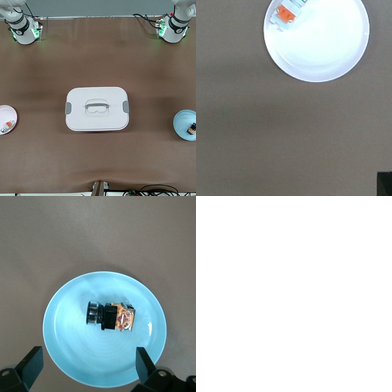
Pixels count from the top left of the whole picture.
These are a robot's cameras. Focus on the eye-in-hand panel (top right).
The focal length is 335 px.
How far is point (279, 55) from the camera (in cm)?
60.2
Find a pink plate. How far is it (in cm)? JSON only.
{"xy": [332, 47], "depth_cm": 60.0}
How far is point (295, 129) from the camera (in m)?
0.624
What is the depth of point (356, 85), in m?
0.610
